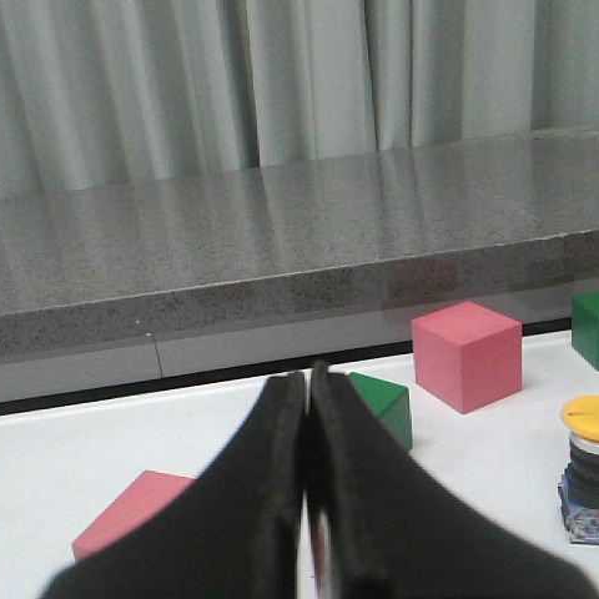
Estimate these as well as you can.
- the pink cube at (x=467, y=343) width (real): 8.2 cm
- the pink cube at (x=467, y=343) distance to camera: 45.6 cm
